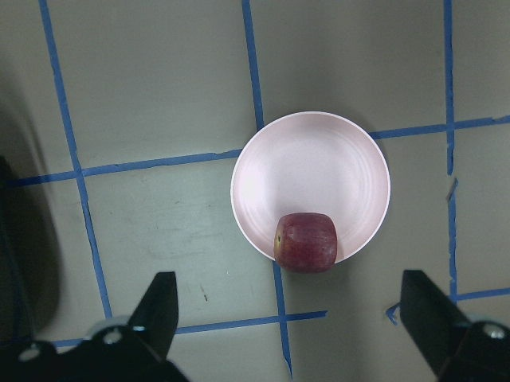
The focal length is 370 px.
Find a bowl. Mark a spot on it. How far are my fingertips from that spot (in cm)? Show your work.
Where the fingertips would meet: pixel (288, 280), depth ≈ 15.9 cm
Bowl: pixel (312, 161), depth ≈ 47.3 cm
Ahead = object depth - fingertip depth = 47.3 - 15.9 = 31.4 cm
Right of the fingertips ≈ 5.4 cm
Down from the fingertips ≈ -7.5 cm
Total distance = √(ahead² + right² + down²) = √(31.4² + 5.4² + (-7.5)²) = 32.7 cm
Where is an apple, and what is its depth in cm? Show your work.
Pixel: (305, 236)
Edges: (274, 242), (336, 242)
Size in pixels = 336 - 274 = 62 px
Real size ≈ 7.2 cm
Depth = focal length × real size / size in pixels = 370 × 7.2 / 62 = 43.0 cm
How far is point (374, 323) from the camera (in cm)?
52.1
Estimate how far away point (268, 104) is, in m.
0.462
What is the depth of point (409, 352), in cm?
53.1
